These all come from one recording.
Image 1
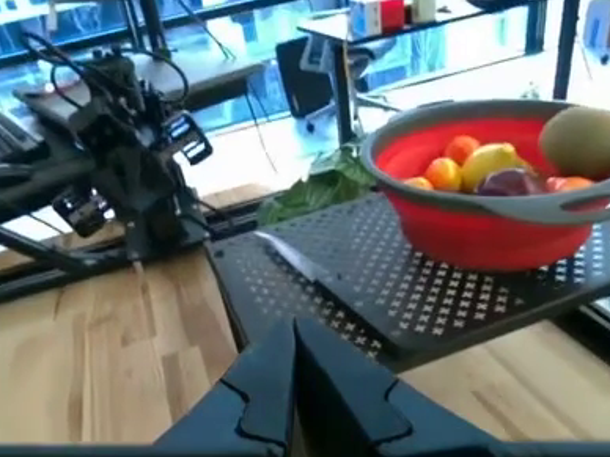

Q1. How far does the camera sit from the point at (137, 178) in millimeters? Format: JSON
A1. {"value_mm": 521}

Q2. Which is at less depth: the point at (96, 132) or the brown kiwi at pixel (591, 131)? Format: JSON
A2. {"value": "brown kiwi at pixel (591, 131)"}

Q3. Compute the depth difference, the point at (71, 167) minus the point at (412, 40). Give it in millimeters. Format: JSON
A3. {"value_mm": -2812}

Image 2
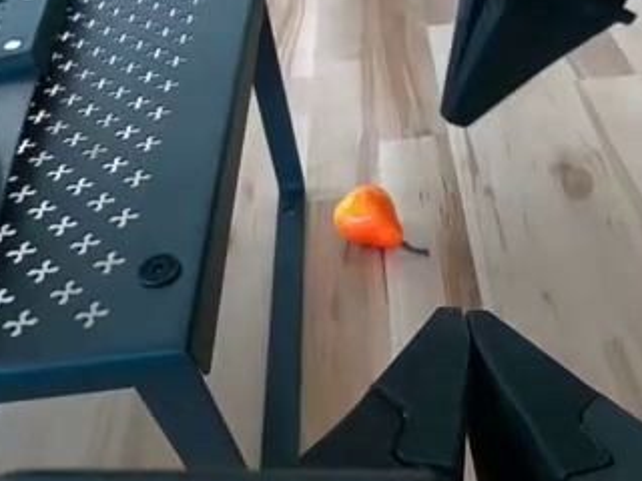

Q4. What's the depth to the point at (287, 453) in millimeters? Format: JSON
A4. {"value_mm": 262}

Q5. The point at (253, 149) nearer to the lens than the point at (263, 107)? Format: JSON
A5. {"value": false}

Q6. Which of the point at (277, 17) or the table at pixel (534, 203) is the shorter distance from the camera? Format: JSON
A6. {"value": "table at pixel (534, 203)"}

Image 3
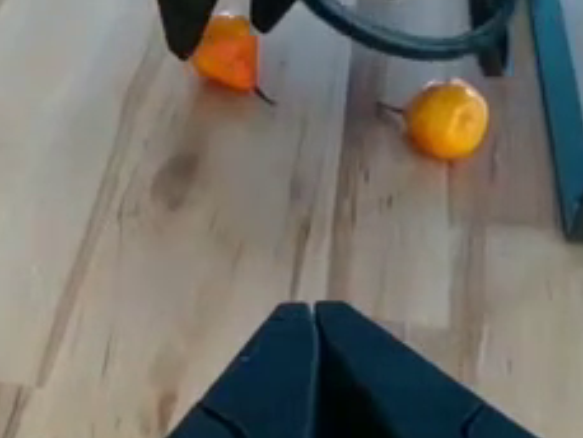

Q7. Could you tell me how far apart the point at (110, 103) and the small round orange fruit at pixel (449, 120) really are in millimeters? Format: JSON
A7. {"value_mm": 148}

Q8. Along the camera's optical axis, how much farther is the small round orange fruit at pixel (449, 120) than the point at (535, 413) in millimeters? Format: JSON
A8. {"value_mm": 61}

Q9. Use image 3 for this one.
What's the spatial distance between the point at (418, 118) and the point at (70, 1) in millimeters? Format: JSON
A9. {"value_mm": 198}

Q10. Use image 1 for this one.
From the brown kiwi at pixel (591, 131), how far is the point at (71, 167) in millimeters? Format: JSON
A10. {"value_mm": 872}

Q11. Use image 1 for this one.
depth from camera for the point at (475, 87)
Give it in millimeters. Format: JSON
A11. {"value_mm": 3684}

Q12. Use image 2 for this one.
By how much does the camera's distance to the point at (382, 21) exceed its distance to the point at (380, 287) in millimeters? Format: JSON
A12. {"value_mm": 205}

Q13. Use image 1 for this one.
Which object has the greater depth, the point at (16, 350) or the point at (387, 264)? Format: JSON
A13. {"value": "point at (16, 350)"}

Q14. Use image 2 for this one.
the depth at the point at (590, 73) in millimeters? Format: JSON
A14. {"value_mm": 419}

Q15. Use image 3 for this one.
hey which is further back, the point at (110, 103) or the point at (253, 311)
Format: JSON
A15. {"value": "point at (110, 103)"}

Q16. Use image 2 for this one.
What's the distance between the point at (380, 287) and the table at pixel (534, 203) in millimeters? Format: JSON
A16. {"value_mm": 98}

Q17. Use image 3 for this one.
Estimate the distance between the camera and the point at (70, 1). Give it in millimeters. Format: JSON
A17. {"value_mm": 419}

